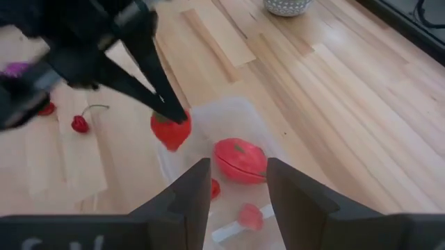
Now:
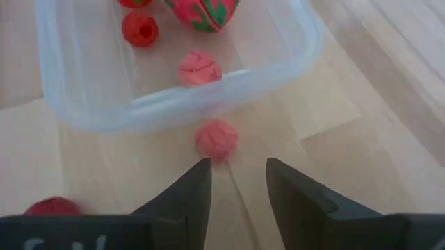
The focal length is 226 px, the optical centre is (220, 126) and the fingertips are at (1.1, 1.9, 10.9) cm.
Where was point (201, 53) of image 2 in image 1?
[250, 205]
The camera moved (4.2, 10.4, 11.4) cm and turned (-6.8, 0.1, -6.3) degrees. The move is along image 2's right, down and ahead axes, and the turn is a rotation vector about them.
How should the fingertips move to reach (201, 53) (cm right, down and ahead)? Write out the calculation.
Same point in image 1: (250, 205)
Lens distortion: small
Corrected for the turn = (250, 205) rotated by (6.8, -0.1, 6.3) degrees = (241, 179)
Disparity in y = 179 - 53 = 126 px
Pixels from centre = 179 - 126 = 53 px
Depth = (focal length * move down - pixels from centre * move ahead) / disparity = (226 * 10.4 - 53 * 11.4) / 126 = (2350.4 - 604.2) / 126 = 1746.2 / 126 = 13.9 cm
Right of the camera = (x - centre x) * depth / focal length = (201 - 220) * 13.9 / 226 = -1.2 cm
Down from the camera = (y - centre y) * depth / focal length = (53 - 126) * 13.9 / 226 = -4.5 cm
Offset = (right, down, depth) - fingertips = (-1.2, -4.5, 13.9) - (1.1, 1.9, 10.9) = (-2.3, -6.4, 3.0) cm
Would the fingertips close on that exact spot? no
